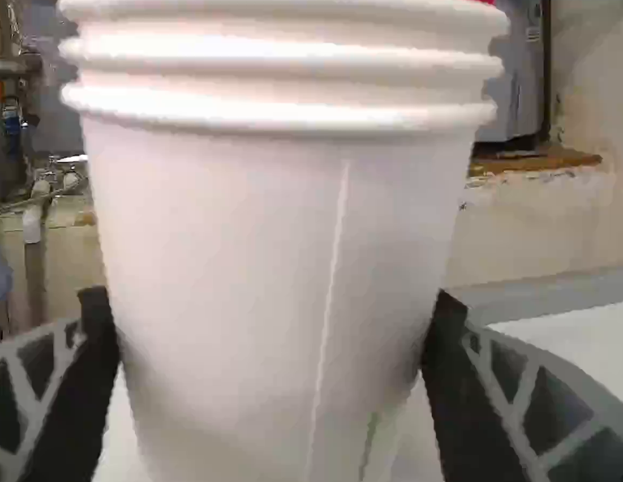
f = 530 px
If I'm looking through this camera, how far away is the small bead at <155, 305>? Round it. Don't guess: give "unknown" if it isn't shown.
unknown
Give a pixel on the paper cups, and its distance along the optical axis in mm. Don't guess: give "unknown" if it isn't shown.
<278, 280>, 72 millimetres
